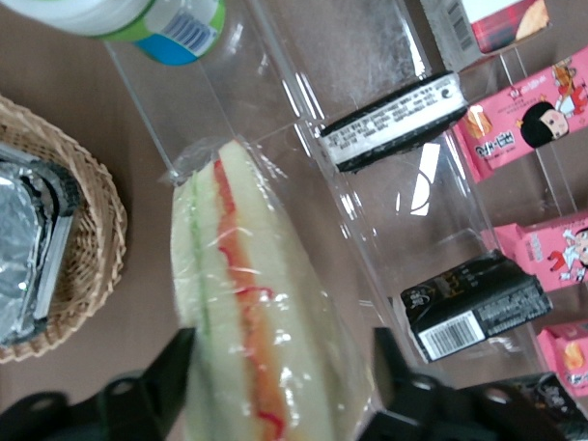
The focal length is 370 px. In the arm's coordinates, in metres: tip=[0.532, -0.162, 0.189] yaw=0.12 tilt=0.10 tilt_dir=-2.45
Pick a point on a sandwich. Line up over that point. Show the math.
Sandwich: at (256, 316)
Spot straight below the gripper: (289, 337)
Gap right in the picture ≈ -0.009 m
Gap up in the picture ≈ 0.018 m
Picture right, in the arm's axes = (cos(yaw), sin(yaw)) = (cos(0.12), sin(0.12)) = (0.993, 0.120)
Picture up, in the arm's axes = (-sin(yaw), cos(yaw)) = (-0.120, 0.993)
Move = gap right * picture right + gap up * picture up = -0.009 * (0.993, 0.120) + 0.018 * (-0.120, 0.993) = (-0.011, 0.017) m
New position = tip + move = (0.532, -0.162) + (-0.011, 0.017) = (0.521, -0.145) m
Length of the move = sqrt((-0.011)^2 + 0.017^2) = 0.02025 m
Lined up before the move (within 0.02 m)? 0.02025 >= 0.02, so no
